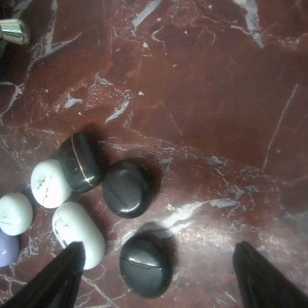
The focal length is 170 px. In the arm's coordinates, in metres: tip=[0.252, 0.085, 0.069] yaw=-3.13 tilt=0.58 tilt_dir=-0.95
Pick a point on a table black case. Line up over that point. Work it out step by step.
Table black case: at (146, 263)
Going straight down, the gripper lands at: (182, 214)
Gap right in the picture ≈ -0.026 m
Gap up in the picture ≈ -0.037 m
Picture right, in the arm's axes = (cos(yaw), sin(yaw)) = (cos(-3.13), sin(-3.13)) = (-1.000, -0.012)
Picture up, in the arm's axes = (-sin(yaw), cos(yaw)) = (0.012, -1.000)
Move = gap right × picture right + gap up × picture up = -0.026 × (-1.000, -0.012) + (-0.037) × (0.012, -1.000) = (0.026, 0.037) m
New position = tip + move = (0.252, 0.085) + (0.026, 0.037) = (0.278, 0.122) m
Length of the move = √(0.026² + 0.037²) = 0.045 m
Already lined up (within 0.02 m)? 0.045 ≥ 0.02, so no
